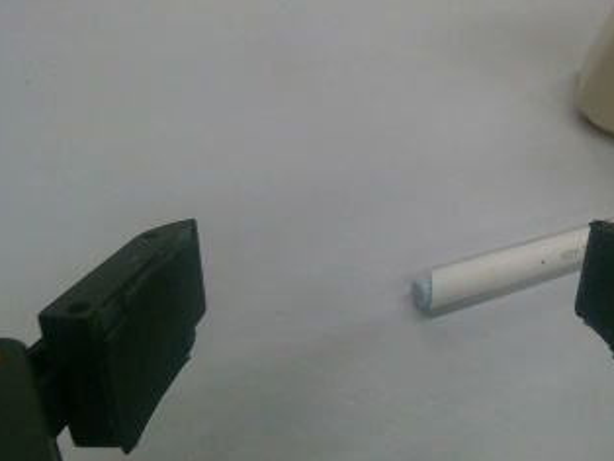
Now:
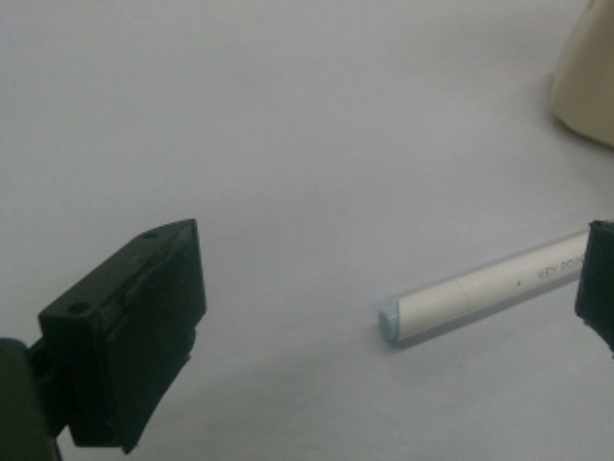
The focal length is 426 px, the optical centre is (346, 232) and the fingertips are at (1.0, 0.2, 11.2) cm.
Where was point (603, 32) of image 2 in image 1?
out of view
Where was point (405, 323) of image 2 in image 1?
[437, 293]
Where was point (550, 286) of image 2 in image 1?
[571, 268]
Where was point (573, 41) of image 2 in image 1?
[602, 41]
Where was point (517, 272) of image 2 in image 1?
[541, 253]
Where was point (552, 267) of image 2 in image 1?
[574, 250]
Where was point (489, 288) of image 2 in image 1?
[515, 265]
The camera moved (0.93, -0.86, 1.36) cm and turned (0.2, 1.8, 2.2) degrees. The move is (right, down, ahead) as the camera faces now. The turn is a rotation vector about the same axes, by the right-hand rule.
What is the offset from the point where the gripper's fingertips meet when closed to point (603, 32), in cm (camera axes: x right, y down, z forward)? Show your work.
In image 1: out of view, so can't triangulate
Depth by eye ≈ 18.8 cm
Right of the camera ≈ 11.5 cm
Down from the camera ≈ -9.0 cm
From the fingertips = (right, down, depth) - fingertips = (11.5, -9.0, 18.8) - (1.0, 0.2, 11.2) = (10.5, -9.2, 7.6) cm
Between the fingers? no
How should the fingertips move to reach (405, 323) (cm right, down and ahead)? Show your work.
In image 1: (437, 293)
Lens distortion: small
With the camera's turn undone = (437, 293) rotated by (-0.2, -1.8, -2.2) degrees = (425, 291)
Parallax in y = 291 - 323 = -32 px
Pixels from centre = 291 - 232 = 59 px
Depth = (focal length × move down - pixels from centre × move ahead) / parallax = (426 × (-0.86) - 59 × 1.36) / (-32) = (-366.36 - 80.24) / (-32) = -446.6 / (-32) = 14.0 cm
Right of the camera = (x - centre x) × depth / focal length = (405 - 346) × 14.0 / 426 = 1.9 cm
Down from the camera = (y - centre y) × depth / focal length = (323 - 232) × 14.0 / 426 = 3.0 cm
From the fingertips = (right, down, depth) - fingertips = (1.9, 3.0, 14.0) - (1.0, 0.2, 11.2) = (0.9, 2.8, 2.8) cm
Between the fingers? no
